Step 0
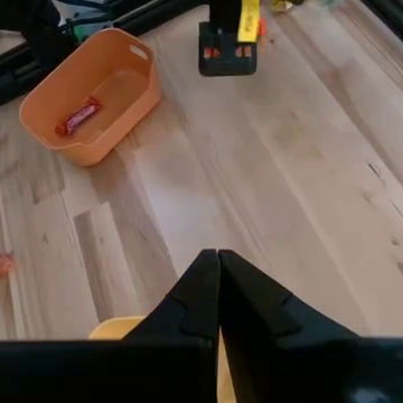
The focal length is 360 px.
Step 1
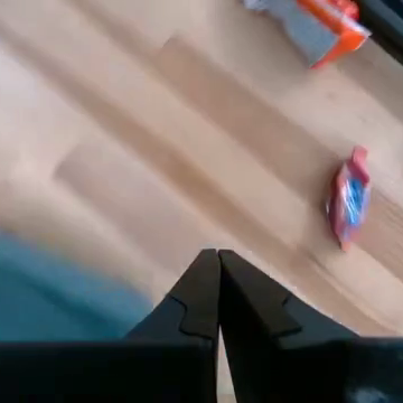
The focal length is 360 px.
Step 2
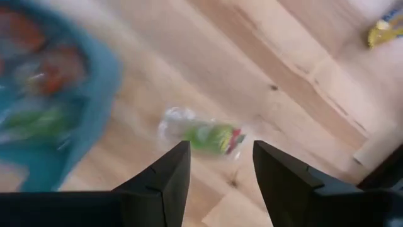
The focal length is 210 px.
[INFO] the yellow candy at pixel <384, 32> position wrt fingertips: 5 inches right, 2 inches up and 3 inches forward.
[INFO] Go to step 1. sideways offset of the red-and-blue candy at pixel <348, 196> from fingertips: 3 inches right.
